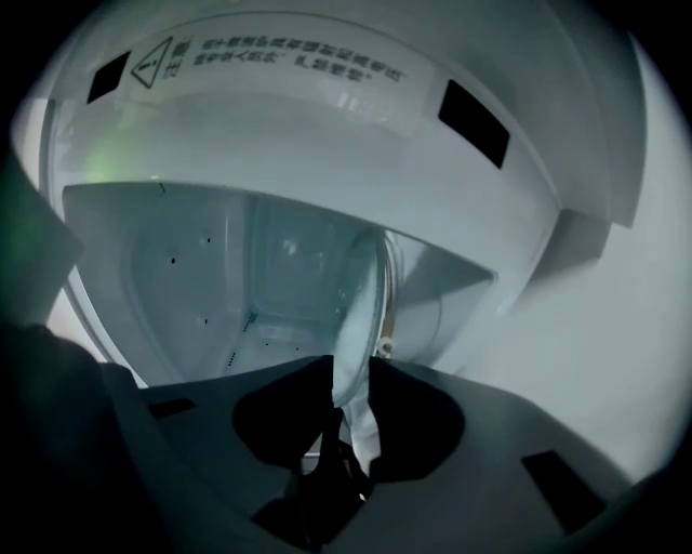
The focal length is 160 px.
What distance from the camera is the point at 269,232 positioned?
0.261 meters

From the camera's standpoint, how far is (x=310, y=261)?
0.286m

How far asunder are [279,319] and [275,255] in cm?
14.1

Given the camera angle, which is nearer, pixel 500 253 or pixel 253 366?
pixel 500 253

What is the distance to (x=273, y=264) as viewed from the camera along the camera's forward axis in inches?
11.28

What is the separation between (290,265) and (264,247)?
0.057m

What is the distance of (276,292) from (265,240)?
0.106 meters

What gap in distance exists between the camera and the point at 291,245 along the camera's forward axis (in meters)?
0.274

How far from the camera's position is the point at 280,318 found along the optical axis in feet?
1.080

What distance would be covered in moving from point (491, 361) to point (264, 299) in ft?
1.172

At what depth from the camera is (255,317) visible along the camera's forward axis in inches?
12.23

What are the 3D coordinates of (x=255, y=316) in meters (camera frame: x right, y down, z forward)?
(-0.197, 0.090, 0.313)

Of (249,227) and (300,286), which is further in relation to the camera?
(300,286)

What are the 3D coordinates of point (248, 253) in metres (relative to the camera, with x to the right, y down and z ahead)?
(-0.180, -0.037, 0.264)

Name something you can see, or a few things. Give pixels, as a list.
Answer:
- warning label (293, 66)
- plate (364, 308)

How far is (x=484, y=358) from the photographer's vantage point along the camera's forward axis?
0.088 meters

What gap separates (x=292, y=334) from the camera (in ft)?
1.048
